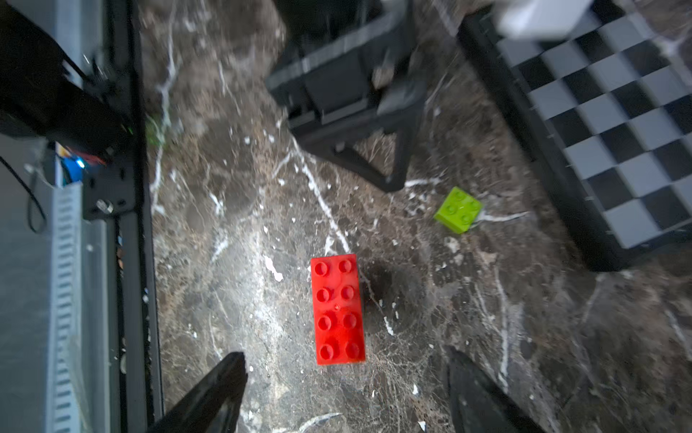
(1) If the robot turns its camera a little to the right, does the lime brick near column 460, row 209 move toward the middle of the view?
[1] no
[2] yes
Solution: 2
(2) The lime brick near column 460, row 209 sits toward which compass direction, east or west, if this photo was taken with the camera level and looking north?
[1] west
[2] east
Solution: 2
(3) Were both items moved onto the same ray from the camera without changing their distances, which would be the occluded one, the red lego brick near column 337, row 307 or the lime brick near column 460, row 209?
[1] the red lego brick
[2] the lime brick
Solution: 2
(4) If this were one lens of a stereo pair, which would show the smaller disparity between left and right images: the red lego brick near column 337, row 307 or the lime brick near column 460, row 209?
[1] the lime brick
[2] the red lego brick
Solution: 1
